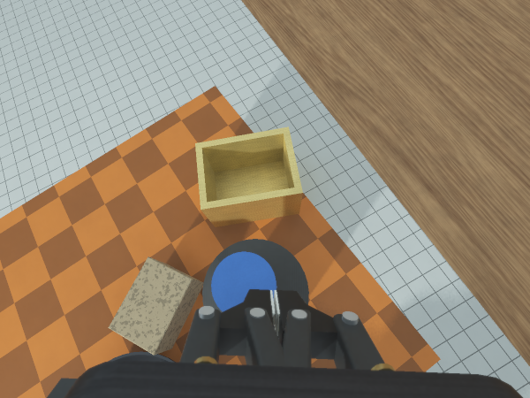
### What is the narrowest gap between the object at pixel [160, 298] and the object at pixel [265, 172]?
Around 61 mm.

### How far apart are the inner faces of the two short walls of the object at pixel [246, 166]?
Around 86 mm.

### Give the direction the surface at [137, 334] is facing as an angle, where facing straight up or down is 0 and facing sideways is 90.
Around 0 deg.

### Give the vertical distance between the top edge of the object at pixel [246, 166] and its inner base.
Around 61 mm.

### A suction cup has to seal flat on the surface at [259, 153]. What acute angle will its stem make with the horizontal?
Around 0 deg.

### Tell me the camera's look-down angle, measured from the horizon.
Around 70 deg.

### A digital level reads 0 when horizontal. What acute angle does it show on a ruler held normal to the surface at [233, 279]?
Around 90 deg.

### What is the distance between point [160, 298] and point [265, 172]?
Around 182 mm.

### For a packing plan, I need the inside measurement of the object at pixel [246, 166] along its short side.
Around 61 mm.

